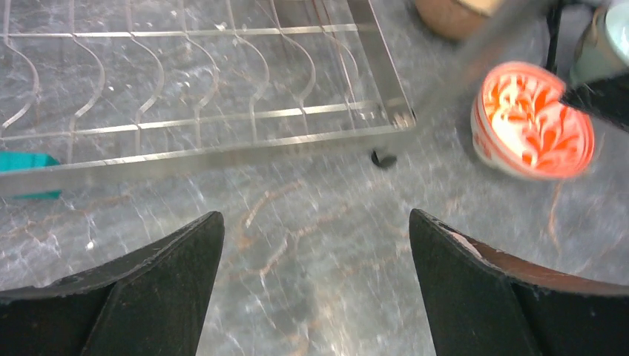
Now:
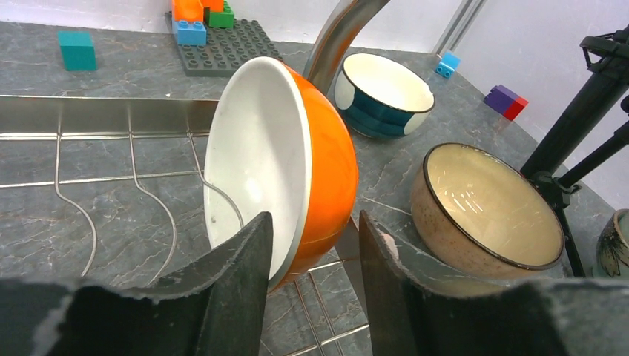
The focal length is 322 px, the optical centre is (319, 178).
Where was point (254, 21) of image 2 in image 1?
out of view
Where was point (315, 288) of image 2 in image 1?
[328, 24]
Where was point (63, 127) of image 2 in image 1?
out of view
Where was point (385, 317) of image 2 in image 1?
on the gripper
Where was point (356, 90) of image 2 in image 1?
out of view
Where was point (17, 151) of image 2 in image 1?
out of view
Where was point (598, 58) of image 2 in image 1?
out of view
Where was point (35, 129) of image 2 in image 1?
out of view
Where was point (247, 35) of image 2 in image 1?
out of view
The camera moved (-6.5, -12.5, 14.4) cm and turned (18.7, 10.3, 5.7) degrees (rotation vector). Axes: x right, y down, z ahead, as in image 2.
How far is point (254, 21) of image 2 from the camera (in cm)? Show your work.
Match in image 1: out of view, so can't triangulate
Depth by eye: about 46.2 cm
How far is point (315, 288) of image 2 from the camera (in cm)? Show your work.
Match in image 1: (328, 24)
Lens distortion: small
Corrected for the turn = (328, 24) rotated by (-18.7, -10.3, -5.7) degrees = (262, 141)
Parallax in y = 141 - 288 = -147 px
Pixels from centre = 141 - 178 = -37 px
Depth = (focal length * move down - pixels from centre * move ahead) / parallax = (322 * (-12.5) - (-37) * 14.4) / (-147) = (-4025 - (-532.8)) / (-147) = -3492.2 / (-147) = 23.8 cm
